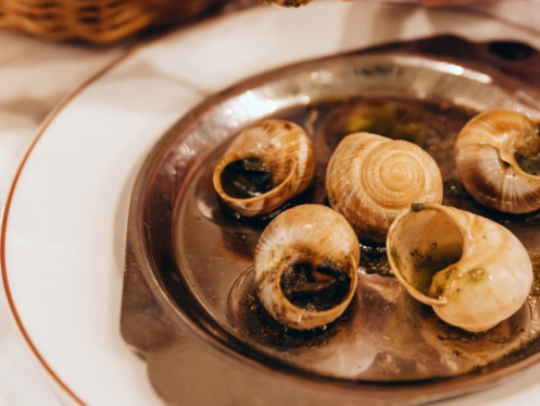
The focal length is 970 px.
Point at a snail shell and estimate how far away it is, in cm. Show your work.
Position in the image: (460, 265)
Edge pixels: (391, 225), (524, 302)
Apparent size = √((524 - 391)² + (302 - 225)²) = 154 px
True size ≈ 4.2 cm
Distance from the camera = focal length · true size / apparent size = 970 · 4.2 / 154 = 26.5 cm
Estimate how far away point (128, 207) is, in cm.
30.8
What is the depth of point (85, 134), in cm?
33.4
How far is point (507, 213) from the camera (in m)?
0.300
